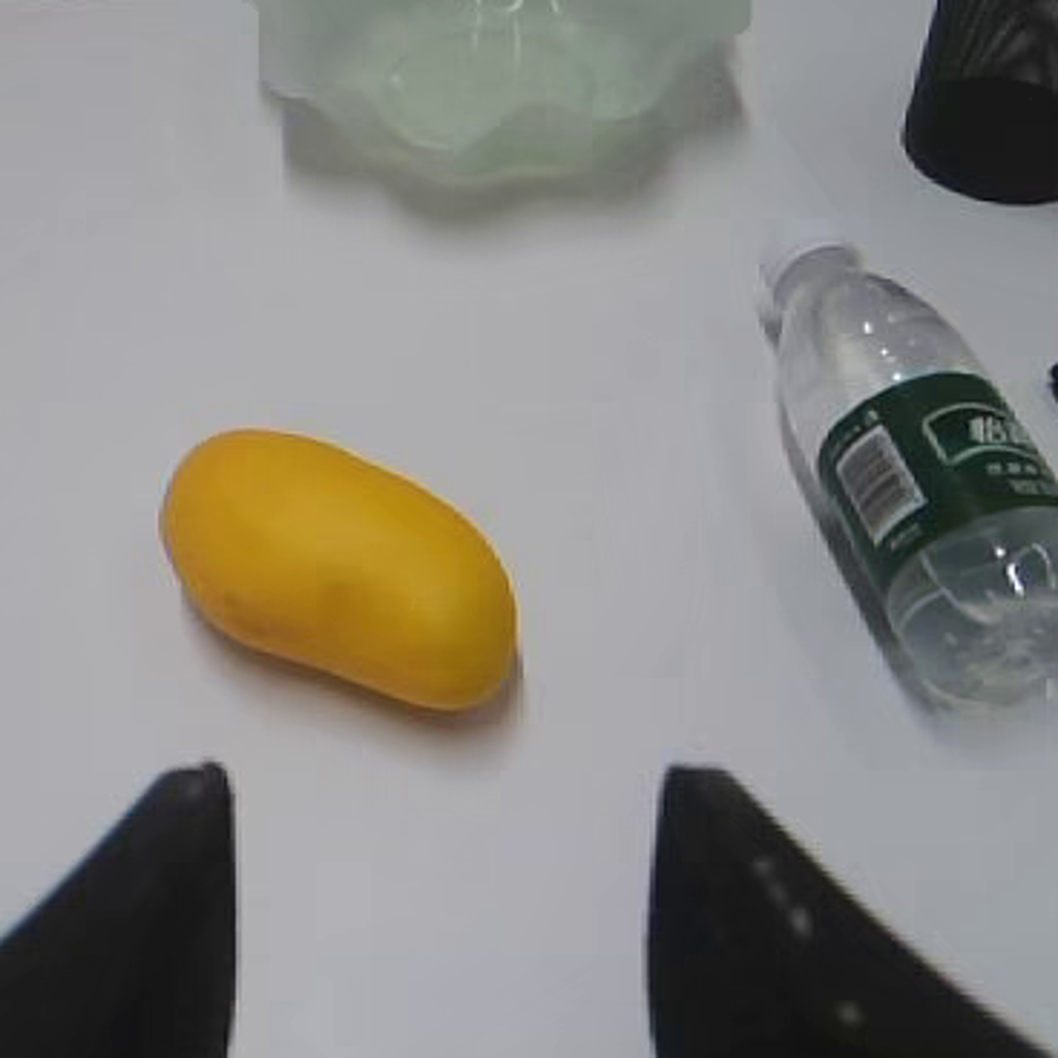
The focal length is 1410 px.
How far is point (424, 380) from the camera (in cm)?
50.3
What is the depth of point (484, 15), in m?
0.649
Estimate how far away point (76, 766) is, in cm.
40.2
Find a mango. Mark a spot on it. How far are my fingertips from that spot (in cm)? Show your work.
Where the fingertips would meet: pixel (441, 908), depth ≈ 12.0 cm
Mango: pixel (340, 564), depth ≈ 39.1 cm
Ahead = object depth − fingertip depth = 39.1 − 12.0 = 27.1 cm
Right of the fingertips ≈ -2.2 cm
Down from the fingertips ≈ -1.5 cm
Straight-line distance = √(ahead² + right² + down²) = √(27.1² + (-2.2)² + (-1.5)²) = 27.2 cm
